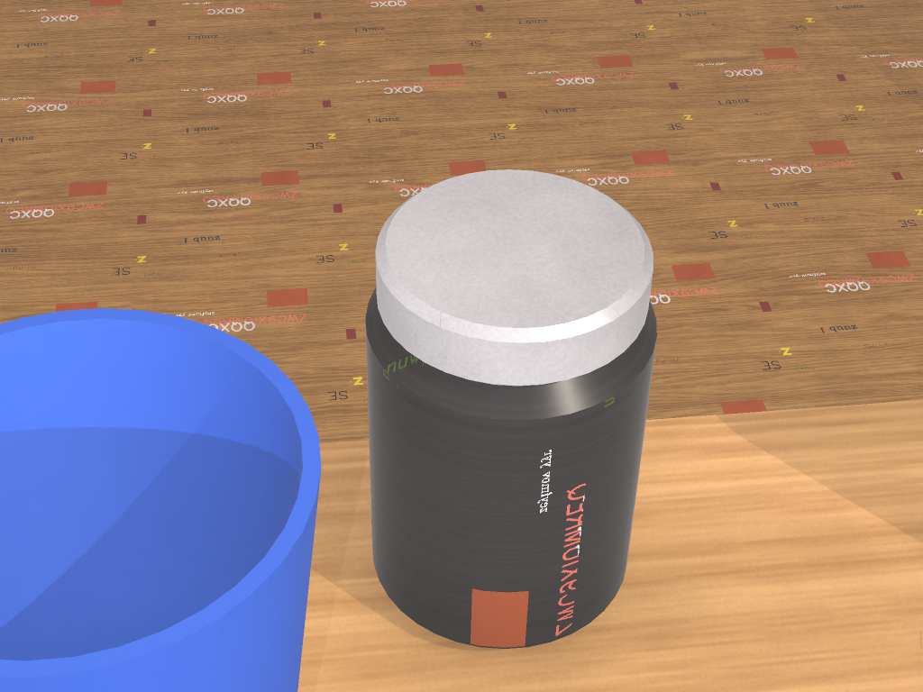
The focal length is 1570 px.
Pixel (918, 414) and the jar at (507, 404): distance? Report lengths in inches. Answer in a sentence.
The Euclidean distance from pixel (918, 414) to the jar at (507, 404) measures 6.4 inches.

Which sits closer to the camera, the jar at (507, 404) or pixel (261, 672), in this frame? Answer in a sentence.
Between the jar at (507, 404) and pixel (261, 672), the one that comes first in depth is pixel (261, 672).

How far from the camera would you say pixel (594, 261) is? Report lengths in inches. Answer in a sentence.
From the lens, pixel (594, 261) is about 12.4 inches away.

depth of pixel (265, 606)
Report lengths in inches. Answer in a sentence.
The distance from the camera to pixel (265, 606) comes out to 9.6 inches.

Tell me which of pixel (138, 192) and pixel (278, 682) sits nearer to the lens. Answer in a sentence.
Looking at pixel (138, 192) and pixel (278, 682), the camera sits closer to pixel (278, 682).

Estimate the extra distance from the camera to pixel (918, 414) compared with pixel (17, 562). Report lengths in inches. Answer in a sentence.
Compared with pixel (17, 562), pixel (918, 414) is farther from the lens by 4.7 inches.

